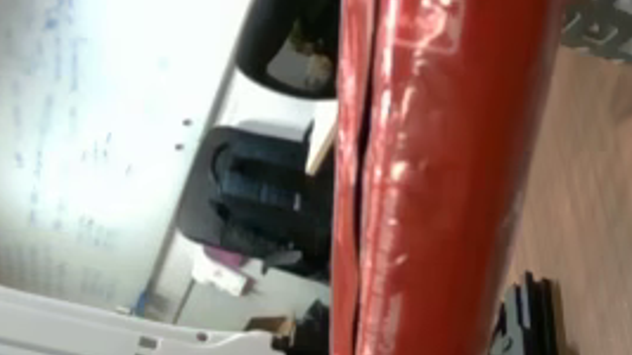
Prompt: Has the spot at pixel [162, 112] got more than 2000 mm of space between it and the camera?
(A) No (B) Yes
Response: (B) Yes

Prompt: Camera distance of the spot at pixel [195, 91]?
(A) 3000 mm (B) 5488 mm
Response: (A) 3000 mm

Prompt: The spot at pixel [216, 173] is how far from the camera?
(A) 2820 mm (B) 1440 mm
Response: (A) 2820 mm

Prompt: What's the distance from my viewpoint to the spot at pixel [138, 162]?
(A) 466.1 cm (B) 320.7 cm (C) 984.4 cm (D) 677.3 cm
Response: (B) 320.7 cm

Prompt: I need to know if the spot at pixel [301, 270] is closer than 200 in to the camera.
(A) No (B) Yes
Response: (B) Yes

